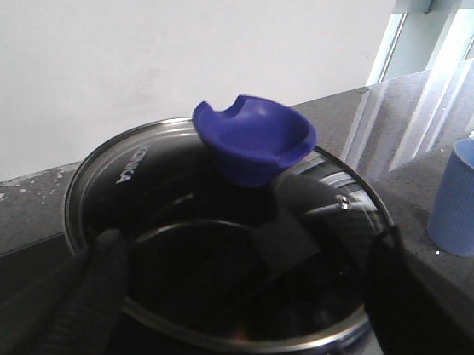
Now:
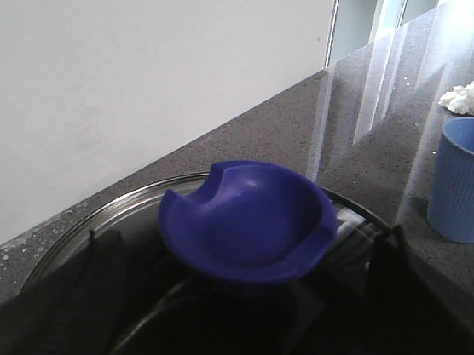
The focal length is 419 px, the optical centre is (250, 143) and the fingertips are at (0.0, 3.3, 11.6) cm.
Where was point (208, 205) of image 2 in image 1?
[229, 120]
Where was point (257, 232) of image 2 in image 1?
[258, 142]
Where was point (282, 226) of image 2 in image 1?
[277, 143]
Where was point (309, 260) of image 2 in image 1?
[287, 160]
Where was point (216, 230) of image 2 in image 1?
[230, 134]
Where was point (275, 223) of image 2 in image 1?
[273, 140]
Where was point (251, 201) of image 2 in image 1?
[260, 124]
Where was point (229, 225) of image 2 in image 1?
[241, 134]
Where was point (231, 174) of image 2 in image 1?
[250, 105]
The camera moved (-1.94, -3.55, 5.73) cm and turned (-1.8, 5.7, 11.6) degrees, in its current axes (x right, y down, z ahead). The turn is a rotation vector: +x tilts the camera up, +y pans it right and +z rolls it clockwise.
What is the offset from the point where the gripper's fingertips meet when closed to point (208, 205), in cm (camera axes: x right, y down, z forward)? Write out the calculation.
Match in image 1: (229, 120)
Lens distortion: small
Without the rotation = (229, 120) rotated by (1.8, -5.7, -11.6) degrees = (181, 116)
Shift in y = 116 − 205 = -89 px
Pixels from centre = 116 − 143 = -27 px
Depth = (focal length × move down − pixels from centre × move ahead) ÷ shift = (419 × (-3.55) − (-27) × 5.73) ÷ (-89) = (-1487.45 − (-154.71)) ÷ (-89) = -1332.74 ÷ (-89) = 15.0 cm
Right of the camera = (x − centre x) × depth ÷ focal length = (208 − 250) × 15.0 ÷ 419 = -1.5 cm
Down from the camera = (y − centre y) × depth ÷ focal length = (205 − 143) × 15.0 ÷ 419 = 2.2 cm
From the fingertips = (right, down, depth) − fingertips = (-1.5, 2.2, 15.0) − (0.0, 3.3, 11.6) = (-1.5, -1.1, 3.4) cm
Between the fingers? no
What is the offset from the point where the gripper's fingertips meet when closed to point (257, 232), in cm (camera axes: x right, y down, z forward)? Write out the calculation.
Match in image 1: (258, 142)
Lens distortion: small
Without the rotation = (258, 142) rotated by (1.8, -5.7, -11.6) degrees = (215, 132)
Shift in y = 132 − 232 = -100 px
Pixels from centre = 132 − 143 = -11 px
Depth = (focal length × move down − pixels from centre × move ahead) ÷ shift = (419 × (-3.55) − (-11) × 5.73) ÷ (-100) = (-1487.45 − (-63.03)) ÷ (-100) = -1424.42 ÷ (-100) = 14.2 cm
Right of the camera = (x − centre x) × depth ÷ focal length = (257 − 250) × 14.2 ÷ 419 = 0.2 cm
Down from the camera = (y − centre y) × depth ÷ focal length = (232 − 143) × 14.2 ÷ 419 = 3.0 cm
From the fingertips = (right, down, depth) − fingertips = (0.2, 3.0, 14.2) − (0.0, 3.3, 11.6) = (0.2, -0.3, 2.6) cm
Between the fingers? no
